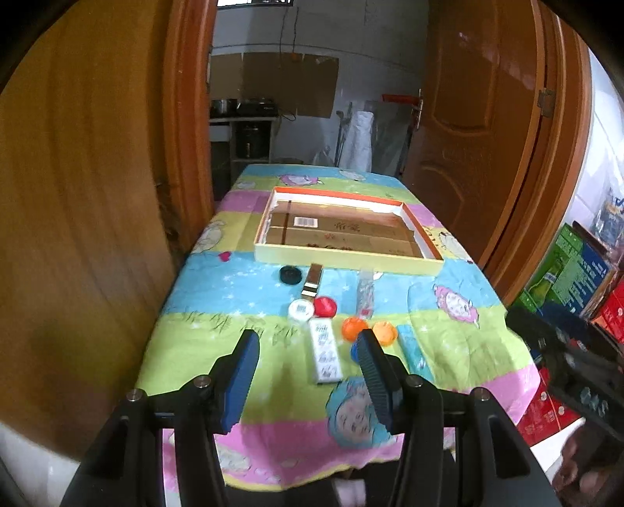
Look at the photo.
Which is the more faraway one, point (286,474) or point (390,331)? Point (390,331).
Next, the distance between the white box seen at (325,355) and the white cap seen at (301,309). About 6.4 cm.
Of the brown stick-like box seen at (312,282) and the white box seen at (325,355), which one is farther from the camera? The brown stick-like box sits farther back.
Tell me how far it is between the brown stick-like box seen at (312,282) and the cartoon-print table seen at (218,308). Straight line: 12.1 cm.
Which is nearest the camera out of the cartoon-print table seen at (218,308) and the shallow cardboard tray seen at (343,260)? Should be the cartoon-print table.
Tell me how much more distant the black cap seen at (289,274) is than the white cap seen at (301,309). Looks like 4.5 cm.
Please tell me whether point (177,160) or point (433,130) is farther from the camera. Point (433,130) lies farther out.
